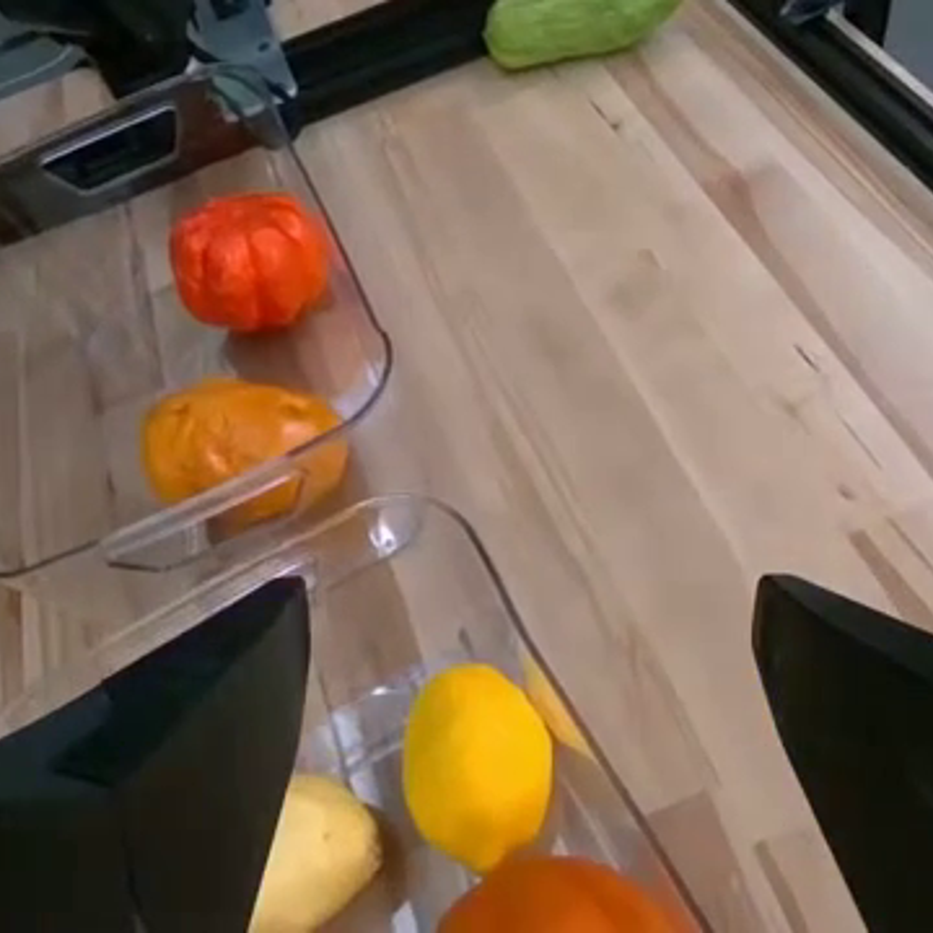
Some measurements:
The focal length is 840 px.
How far past the fingertips, in the pointing direction, is the yellow lemon at (478, 737)? Report lengths in millimeters. Number only.
135
sideways move needed to align with the yellow lemon at (478, 737)? Report lengths in millimeters. Number only. Use signs: + is right.
-7
Based on the wrist camera, what up or down move of the end effector aligns it with the yellow lemon at (478, 737)? Report lengths in millimeters. Number only. Count up as positive.
-126
